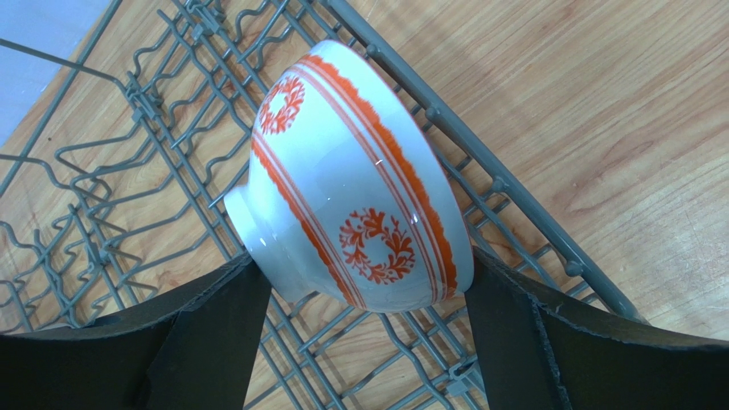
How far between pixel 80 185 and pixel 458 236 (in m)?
0.372

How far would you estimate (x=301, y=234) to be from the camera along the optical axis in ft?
0.342

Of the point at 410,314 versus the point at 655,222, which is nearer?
the point at 655,222

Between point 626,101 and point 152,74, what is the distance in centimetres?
32.5

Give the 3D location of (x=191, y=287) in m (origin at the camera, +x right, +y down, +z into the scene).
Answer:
(-0.047, 0.021, 0.097)

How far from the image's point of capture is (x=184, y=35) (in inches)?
11.13

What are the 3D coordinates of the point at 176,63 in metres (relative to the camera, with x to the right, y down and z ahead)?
(-0.150, -0.113, 0.286)

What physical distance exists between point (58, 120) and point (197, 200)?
197 millimetres

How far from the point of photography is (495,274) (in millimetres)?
110

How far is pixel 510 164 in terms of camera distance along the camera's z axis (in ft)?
0.627

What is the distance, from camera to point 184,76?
11.12 inches

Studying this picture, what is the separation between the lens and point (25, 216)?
0.368 meters

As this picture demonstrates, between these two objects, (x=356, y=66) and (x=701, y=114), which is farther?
(x=701, y=114)

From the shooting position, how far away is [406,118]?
0.093m

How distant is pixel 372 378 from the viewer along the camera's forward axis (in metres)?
0.220

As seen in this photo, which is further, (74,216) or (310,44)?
(74,216)

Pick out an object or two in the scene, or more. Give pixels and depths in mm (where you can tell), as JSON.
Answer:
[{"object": "rack", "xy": [499, 182]}, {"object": "red-and-white bowl", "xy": [351, 179], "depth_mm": 95}]

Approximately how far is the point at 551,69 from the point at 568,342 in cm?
15.7
